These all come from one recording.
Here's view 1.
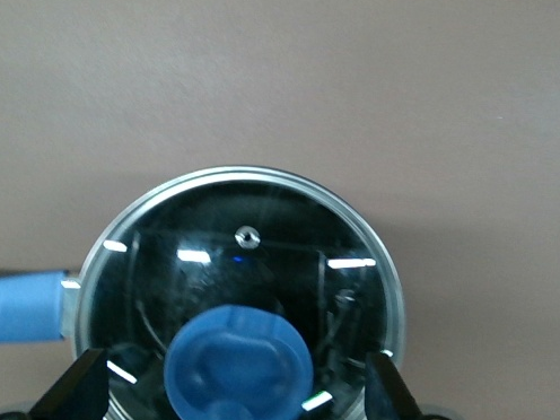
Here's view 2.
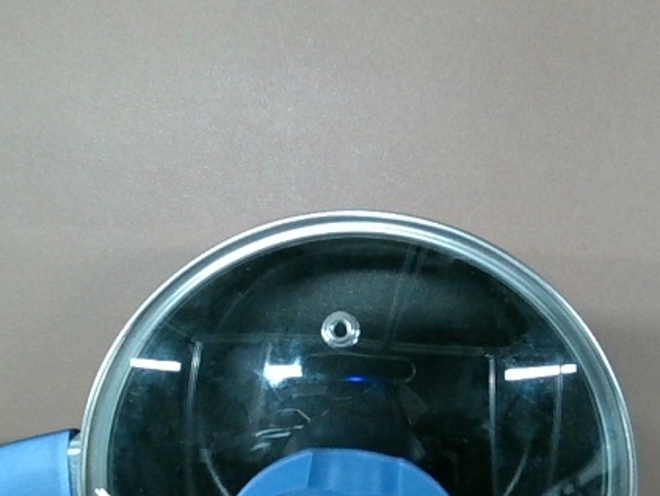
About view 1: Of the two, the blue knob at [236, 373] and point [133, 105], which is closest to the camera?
The blue knob at [236, 373]
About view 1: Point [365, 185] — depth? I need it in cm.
31.4 centimetres
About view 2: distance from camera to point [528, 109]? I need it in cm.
26.4 centimetres
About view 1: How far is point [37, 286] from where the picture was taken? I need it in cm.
23.9 centimetres
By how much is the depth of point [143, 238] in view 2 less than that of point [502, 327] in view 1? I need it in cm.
6.5 centimetres
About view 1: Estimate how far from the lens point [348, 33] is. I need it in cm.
29.9 centimetres
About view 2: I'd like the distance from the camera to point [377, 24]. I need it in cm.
26.7 centimetres
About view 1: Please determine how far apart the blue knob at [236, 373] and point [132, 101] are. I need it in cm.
19.8 centimetres
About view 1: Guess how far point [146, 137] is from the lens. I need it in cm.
29.7 centimetres
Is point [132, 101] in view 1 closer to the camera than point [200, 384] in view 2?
No
